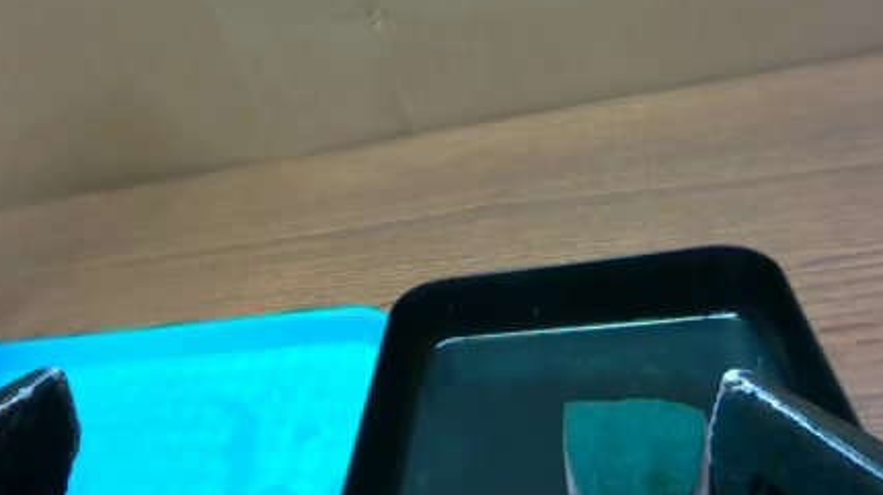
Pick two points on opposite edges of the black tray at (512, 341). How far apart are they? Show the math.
Physical span ≈ 19.0 cm
Edge pixels: (361, 423), (828, 366)
Span in the image = sqrt((828 - 361)^2 + (423 - 366)^2) = 470 px
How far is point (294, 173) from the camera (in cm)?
65.9
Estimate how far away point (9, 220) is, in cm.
77.5
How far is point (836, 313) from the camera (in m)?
0.318
